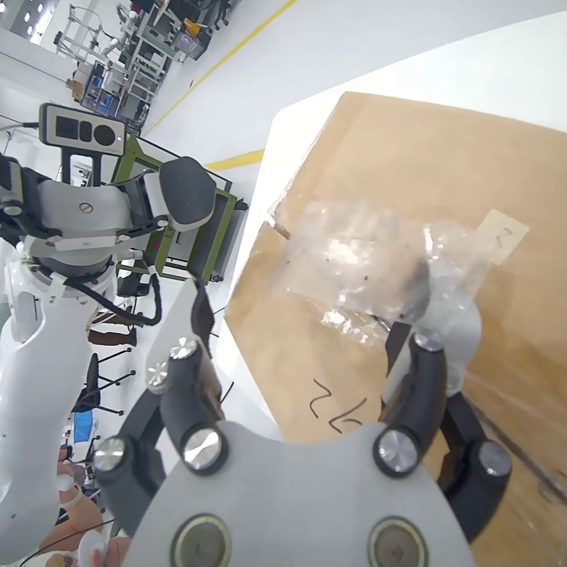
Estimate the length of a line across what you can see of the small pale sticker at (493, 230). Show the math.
Actual size ≈ 1.8 cm
Edge pixels: (482, 222), (514, 247)
Size in pixels = √((514 - 482)² + (247 - 222)²) = 41 px
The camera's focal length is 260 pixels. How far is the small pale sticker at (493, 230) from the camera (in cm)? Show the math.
Depth = focal length · actual size / size in pixels = 260 · 1.8 / 41 = 11.4 cm
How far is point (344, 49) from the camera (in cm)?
149.0
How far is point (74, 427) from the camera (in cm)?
294.3
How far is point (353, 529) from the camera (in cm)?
4.5
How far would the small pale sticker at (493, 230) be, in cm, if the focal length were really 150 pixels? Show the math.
Depth = focal length · actual size / size in pixels = 150 · 1.8 / 41 = 6.6 cm
